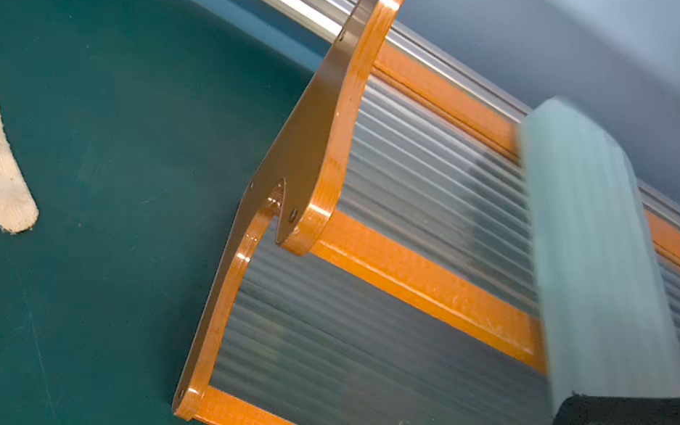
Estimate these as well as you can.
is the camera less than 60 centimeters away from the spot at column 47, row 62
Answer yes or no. yes
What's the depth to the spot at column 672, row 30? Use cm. 47.8 centimeters, roughly.
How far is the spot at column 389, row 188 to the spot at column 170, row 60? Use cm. Looks like 26.7 centimeters.
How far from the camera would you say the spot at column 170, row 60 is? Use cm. About 41.8 centimeters.
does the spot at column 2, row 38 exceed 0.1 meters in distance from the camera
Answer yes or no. yes
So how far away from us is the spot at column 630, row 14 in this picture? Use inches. The depth is 18.6 inches.
